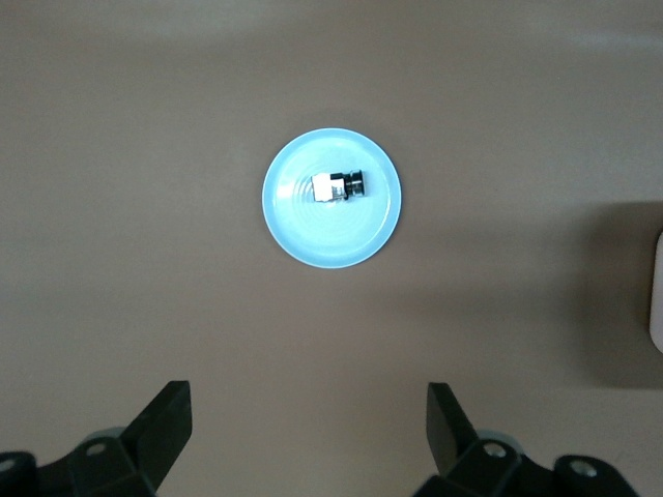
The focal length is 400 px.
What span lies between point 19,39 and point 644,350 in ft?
3.165

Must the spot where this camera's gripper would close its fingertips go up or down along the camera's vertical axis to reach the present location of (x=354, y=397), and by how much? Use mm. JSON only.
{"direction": "down", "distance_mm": 147}

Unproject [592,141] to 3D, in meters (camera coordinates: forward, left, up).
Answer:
(0.519, -0.336, 0.146)

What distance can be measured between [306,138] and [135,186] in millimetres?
255

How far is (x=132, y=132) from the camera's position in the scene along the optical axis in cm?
55.9

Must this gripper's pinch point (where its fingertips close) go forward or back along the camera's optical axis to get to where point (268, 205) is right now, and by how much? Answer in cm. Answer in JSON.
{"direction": "forward", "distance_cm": 37.9}

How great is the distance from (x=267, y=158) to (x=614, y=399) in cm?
58.8

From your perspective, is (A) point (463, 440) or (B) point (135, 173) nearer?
(A) point (463, 440)

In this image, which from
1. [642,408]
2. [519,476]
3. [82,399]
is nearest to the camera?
[519,476]

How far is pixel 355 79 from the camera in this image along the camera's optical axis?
1.742 ft

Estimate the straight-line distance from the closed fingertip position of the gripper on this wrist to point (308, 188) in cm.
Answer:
41.0

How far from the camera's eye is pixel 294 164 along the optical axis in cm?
54.0

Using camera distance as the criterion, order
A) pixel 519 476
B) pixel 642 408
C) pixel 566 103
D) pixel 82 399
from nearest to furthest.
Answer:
pixel 519 476
pixel 566 103
pixel 642 408
pixel 82 399

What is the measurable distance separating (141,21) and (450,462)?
0.640 meters

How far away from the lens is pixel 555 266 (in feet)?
1.777

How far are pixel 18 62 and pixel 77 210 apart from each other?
21.7 cm

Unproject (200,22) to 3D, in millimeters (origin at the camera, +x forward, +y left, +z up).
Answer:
(536, 181, 311)

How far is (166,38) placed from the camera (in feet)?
1.777

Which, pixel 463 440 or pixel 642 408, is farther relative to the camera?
pixel 642 408

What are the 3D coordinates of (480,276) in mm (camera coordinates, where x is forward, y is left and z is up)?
(550, -200, -33)

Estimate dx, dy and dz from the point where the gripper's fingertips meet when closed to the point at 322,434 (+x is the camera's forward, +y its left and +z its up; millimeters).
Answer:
(429, 8, -207)

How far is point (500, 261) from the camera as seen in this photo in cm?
54.6

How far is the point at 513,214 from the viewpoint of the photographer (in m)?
0.537

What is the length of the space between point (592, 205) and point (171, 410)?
1.876 feet

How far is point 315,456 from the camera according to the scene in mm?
598

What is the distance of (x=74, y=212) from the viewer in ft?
1.898
